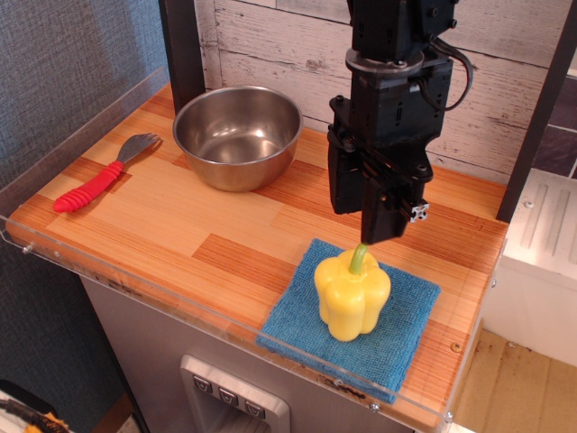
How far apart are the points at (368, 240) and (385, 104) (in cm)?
8.1
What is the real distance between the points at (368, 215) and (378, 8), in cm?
11.0
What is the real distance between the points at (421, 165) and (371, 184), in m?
0.031
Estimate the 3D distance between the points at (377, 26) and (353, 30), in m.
0.014
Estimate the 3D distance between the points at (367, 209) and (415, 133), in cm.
4.9
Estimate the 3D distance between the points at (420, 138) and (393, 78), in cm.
4.1
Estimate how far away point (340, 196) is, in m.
0.351
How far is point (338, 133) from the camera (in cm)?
33.8
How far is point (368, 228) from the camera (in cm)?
31.6
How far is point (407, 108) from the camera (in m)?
0.292
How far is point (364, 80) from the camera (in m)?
0.286
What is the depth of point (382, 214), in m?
0.304
